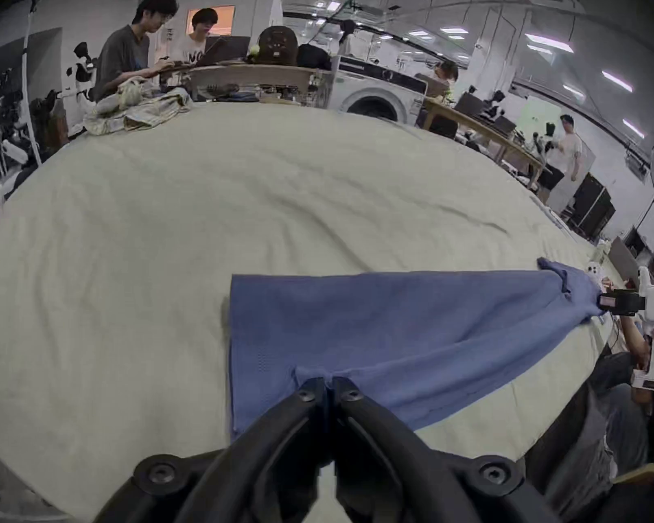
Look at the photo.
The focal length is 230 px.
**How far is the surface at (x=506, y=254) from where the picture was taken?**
about 304 millimeters

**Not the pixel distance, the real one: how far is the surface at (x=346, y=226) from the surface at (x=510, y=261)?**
about 275 millimeters

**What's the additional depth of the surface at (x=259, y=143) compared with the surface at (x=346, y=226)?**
about 135 millimeters

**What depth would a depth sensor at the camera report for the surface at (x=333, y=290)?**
about 175 millimeters

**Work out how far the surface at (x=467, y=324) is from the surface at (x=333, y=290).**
about 129 millimeters

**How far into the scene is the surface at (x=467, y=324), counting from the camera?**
about 183 millimeters

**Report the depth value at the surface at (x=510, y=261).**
about 295 millimeters

